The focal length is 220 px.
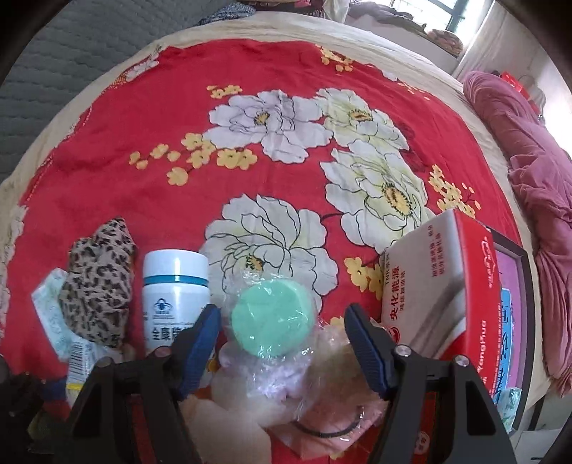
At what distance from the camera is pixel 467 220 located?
10.9 cm

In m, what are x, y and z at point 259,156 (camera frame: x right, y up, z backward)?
(-0.025, 0.096, -0.211)

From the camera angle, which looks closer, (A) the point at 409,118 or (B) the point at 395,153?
(B) the point at 395,153

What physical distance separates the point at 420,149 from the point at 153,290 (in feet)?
1.236

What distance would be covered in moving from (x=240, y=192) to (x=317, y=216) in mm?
72

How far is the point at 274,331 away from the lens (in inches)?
3.95

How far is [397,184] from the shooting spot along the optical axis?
0.222 meters

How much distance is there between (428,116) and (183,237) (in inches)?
19.38

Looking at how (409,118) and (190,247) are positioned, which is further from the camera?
(409,118)

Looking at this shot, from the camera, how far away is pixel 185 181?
0.619 feet

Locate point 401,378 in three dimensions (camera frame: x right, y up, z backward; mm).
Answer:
(42, -46, -60)

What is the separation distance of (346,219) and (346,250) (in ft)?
0.098

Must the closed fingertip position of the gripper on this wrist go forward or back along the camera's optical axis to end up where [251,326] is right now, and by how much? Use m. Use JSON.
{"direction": "back", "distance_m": 0.027}

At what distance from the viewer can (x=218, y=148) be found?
212mm

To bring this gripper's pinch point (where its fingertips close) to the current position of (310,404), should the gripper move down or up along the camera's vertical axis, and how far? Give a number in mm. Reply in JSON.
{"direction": "down", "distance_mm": 57}

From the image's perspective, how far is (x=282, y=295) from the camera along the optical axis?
0.107 meters

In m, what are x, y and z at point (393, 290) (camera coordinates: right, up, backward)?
(0.085, -0.032, -0.154)

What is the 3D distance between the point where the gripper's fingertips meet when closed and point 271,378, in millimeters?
43

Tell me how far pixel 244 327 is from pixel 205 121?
0.823ft

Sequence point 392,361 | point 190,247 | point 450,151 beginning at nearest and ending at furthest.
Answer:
point 392,361, point 190,247, point 450,151

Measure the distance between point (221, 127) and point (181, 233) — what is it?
14.9cm

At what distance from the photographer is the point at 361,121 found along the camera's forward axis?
26.5 cm

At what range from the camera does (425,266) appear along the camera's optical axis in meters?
0.124

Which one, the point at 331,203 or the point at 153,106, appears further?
the point at 153,106

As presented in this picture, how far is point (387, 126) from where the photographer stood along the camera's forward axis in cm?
27.2

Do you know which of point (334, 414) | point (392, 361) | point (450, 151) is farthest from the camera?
point (450, 151)

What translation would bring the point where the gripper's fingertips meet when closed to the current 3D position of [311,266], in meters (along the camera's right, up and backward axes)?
(0.020, 0.023, -0.039)
